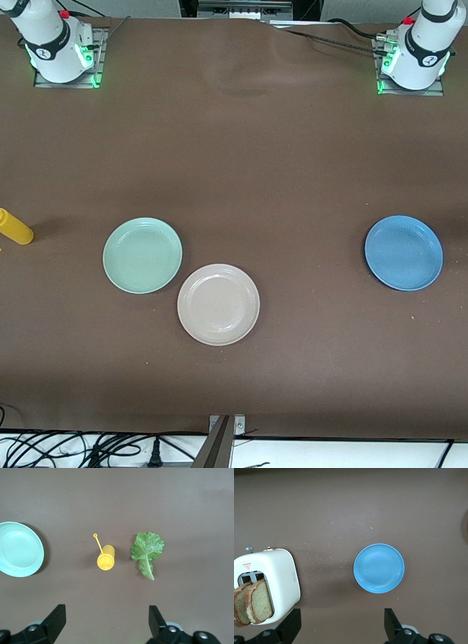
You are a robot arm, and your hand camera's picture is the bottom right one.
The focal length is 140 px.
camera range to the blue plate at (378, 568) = 567 mm
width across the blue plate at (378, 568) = 197 mm
